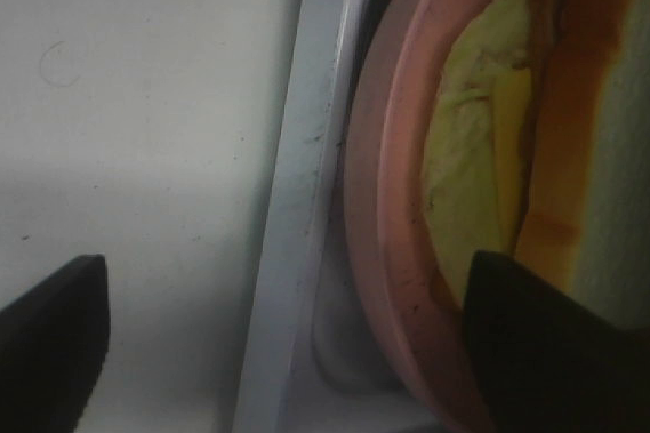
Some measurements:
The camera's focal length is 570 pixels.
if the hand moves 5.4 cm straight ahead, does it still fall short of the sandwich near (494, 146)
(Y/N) Y.
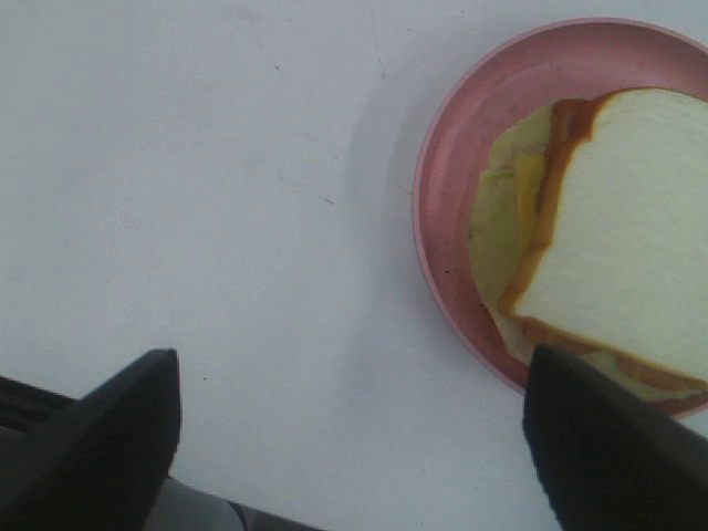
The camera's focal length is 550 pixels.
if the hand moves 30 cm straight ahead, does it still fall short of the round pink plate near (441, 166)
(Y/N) N.
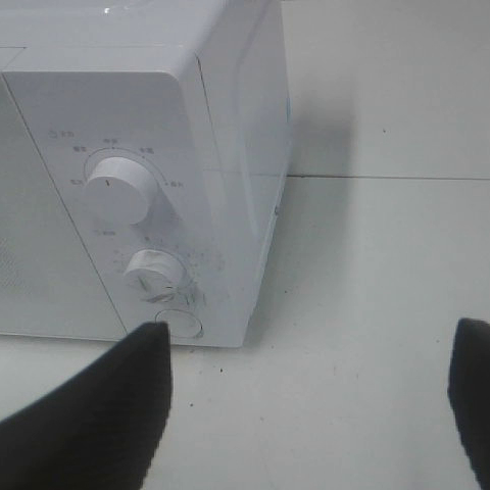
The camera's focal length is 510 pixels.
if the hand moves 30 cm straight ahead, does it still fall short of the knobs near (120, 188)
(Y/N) N.
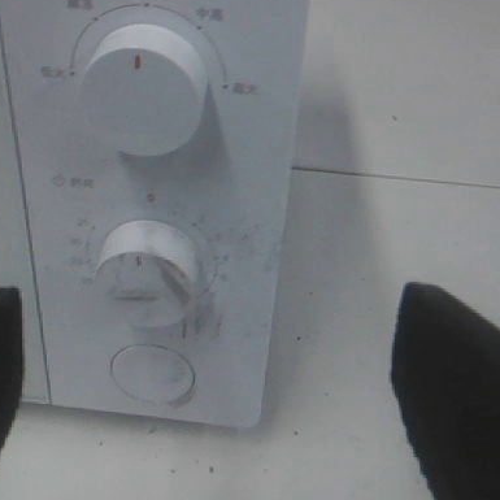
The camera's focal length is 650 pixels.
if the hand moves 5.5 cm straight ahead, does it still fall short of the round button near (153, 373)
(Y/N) Y.
